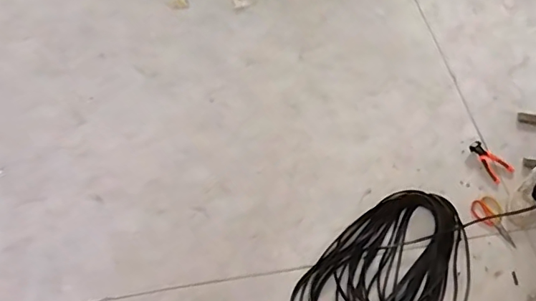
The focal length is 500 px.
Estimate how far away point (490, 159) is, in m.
1.800
